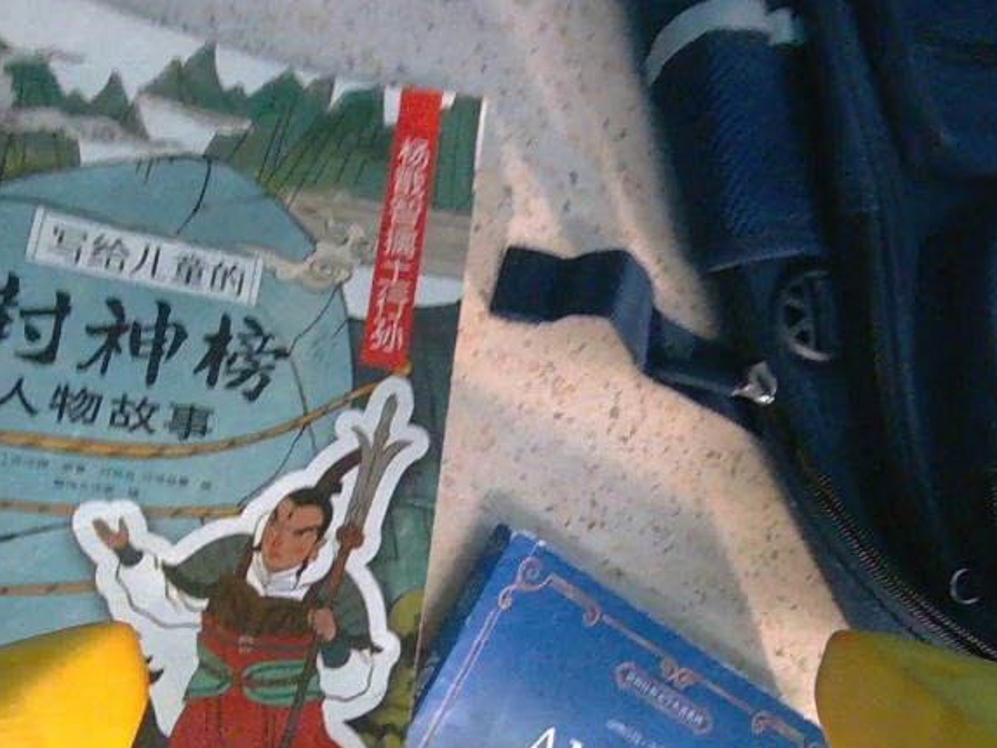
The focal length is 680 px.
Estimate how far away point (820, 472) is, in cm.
22.1
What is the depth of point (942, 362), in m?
0.221
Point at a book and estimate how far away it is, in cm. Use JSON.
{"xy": [571, 717], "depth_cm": 19.9}
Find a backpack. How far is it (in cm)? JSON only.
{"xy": [843, 134], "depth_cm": 21.9}
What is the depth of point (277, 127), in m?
0.193
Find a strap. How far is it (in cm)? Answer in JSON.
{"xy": [541, 286], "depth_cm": 21.9}
